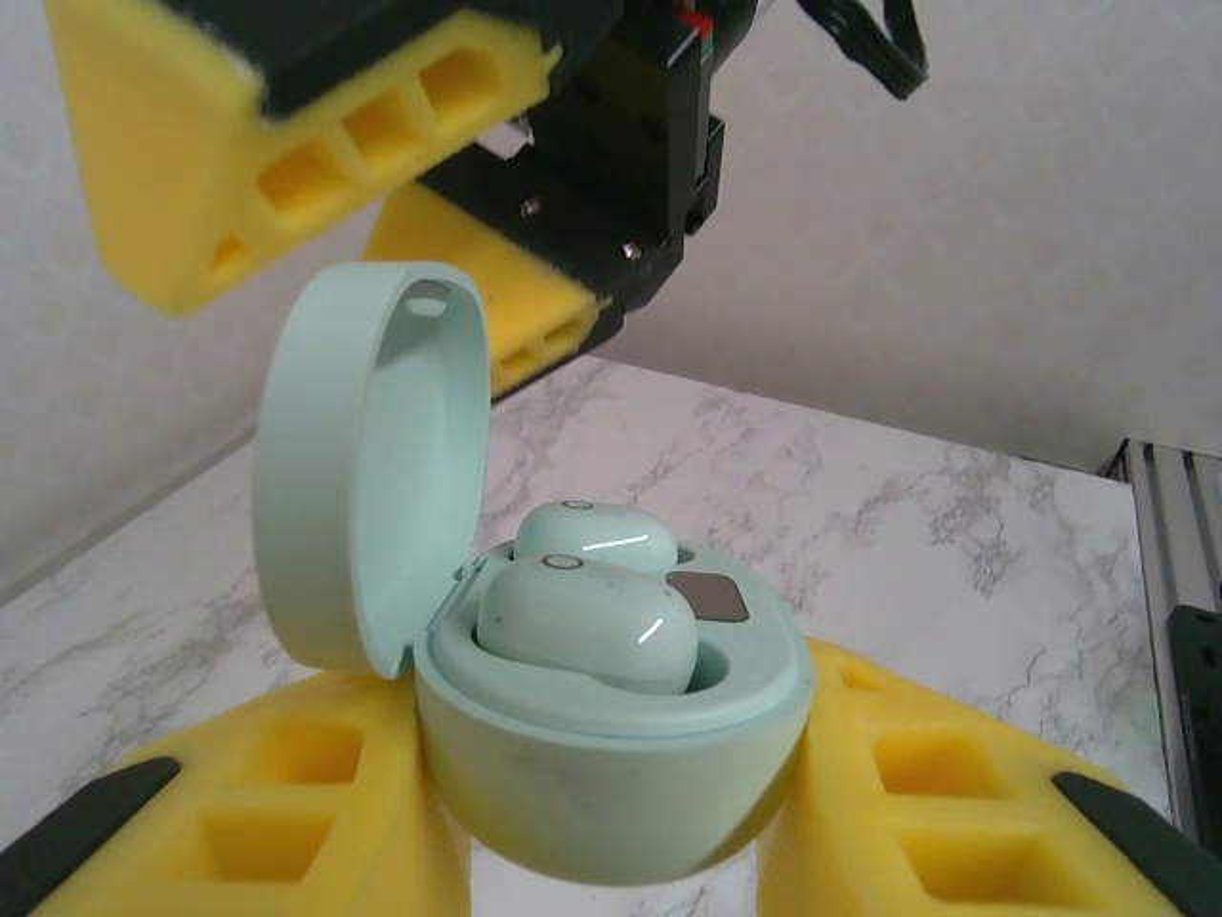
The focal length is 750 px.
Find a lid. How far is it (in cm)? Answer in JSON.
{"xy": [346, 457], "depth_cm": 5.3}
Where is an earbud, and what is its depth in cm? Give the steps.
Pixel: (608, 621)
Edge pixels: (485, 592), (698, 647)
Span in the image = sqrt((698 - 485)**2 + (647 - 592)**2) = 220 px
Physical span ~ 2.0 cm
Depth = focal length * physical span / span in the image = 750 * 2.0 / 220 = 6.8 cm
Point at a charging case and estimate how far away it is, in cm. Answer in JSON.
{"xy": [592, 782], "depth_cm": 5.7}
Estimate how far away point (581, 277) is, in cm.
16.0
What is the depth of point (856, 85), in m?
0.600
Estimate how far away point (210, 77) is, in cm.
7.7
